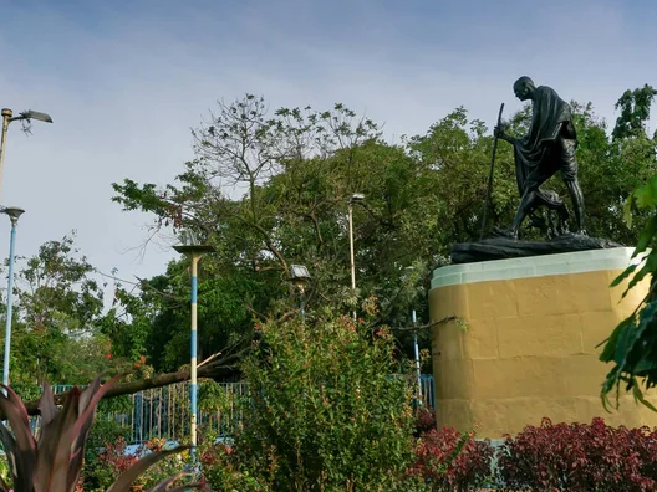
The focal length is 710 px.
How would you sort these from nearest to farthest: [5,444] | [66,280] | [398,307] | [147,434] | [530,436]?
[5,444], [530,436], [147,434], [398,307], [66,280]

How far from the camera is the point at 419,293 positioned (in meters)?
19.7

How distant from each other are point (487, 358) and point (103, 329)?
44.0ft

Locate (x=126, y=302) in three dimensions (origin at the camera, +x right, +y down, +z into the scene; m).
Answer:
(-5.94, 1.66, 20.66)

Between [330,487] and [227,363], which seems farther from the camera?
[227,363]

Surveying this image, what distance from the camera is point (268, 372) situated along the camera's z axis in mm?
6556

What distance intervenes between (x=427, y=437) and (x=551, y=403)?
2.31 metres

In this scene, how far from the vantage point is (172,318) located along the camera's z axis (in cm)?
3006

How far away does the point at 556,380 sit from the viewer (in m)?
9.86

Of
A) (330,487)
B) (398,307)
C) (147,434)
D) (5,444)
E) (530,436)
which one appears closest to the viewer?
(5,444)

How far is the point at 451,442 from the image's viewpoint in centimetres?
798

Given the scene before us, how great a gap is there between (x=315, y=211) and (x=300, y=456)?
15.6 meters

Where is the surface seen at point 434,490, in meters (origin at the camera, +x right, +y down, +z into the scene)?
(1.15, 2.65, 7.69)

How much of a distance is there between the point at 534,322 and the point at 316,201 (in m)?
11.8

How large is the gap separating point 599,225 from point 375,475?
18.4m

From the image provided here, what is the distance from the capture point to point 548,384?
9889 millimetres

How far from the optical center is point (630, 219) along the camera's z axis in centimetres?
281

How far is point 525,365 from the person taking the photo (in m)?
10.1

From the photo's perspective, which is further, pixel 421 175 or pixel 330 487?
pixel 421 175

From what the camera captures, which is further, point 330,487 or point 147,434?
point 147,434

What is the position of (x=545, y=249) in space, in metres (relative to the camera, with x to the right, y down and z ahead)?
(3.26, 0.05, 10.65)

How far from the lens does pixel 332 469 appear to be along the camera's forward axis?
5.82 metres

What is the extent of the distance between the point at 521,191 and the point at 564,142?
41.1 inches
